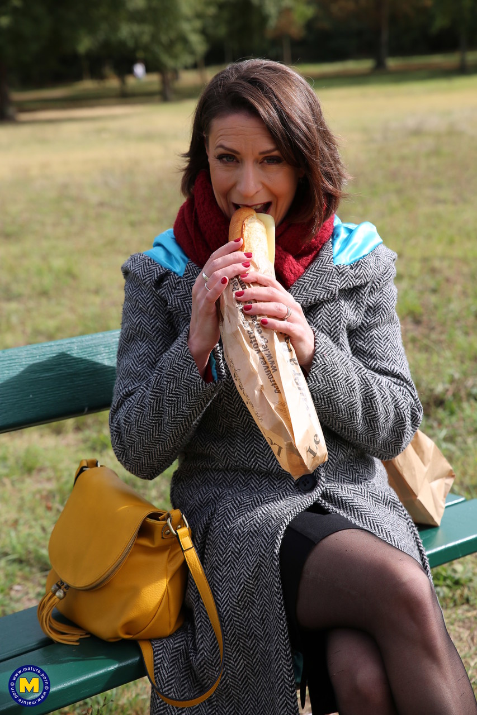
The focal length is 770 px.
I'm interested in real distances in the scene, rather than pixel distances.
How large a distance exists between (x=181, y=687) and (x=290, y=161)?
1.45 meters

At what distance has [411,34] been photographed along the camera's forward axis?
56.1m

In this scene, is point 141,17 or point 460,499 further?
point 141,17

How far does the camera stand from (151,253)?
7.80ft

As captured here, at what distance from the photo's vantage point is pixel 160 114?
27.2m

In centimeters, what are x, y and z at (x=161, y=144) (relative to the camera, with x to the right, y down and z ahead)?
(-168, -464, 1681)

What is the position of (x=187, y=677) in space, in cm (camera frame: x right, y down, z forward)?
(-13, 83, 200)

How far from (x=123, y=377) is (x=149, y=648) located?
750 mm

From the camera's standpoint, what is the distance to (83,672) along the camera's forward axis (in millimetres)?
1894

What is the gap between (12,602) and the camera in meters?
3.13

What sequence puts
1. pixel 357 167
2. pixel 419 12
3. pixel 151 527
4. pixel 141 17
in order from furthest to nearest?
pixel 419 12
pixel 141 17
pixel 357 167
pixel 151 527

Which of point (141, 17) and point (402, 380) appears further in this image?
point (141, 17)

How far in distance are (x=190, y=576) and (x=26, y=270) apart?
18.3 feet

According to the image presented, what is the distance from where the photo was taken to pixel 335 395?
2043mm

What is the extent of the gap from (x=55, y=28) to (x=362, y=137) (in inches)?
842

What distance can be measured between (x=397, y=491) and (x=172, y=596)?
854 millimetres

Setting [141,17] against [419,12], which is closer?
[141,17]

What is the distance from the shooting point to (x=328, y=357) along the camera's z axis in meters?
2.04

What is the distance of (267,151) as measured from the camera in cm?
216

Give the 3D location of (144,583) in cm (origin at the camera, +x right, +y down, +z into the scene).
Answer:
(-24, 58, 199)

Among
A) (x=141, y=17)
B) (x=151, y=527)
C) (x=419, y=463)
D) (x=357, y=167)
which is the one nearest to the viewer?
(x=151, y=527)

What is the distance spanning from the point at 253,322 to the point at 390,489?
2.57ft

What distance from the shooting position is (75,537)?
2111mm
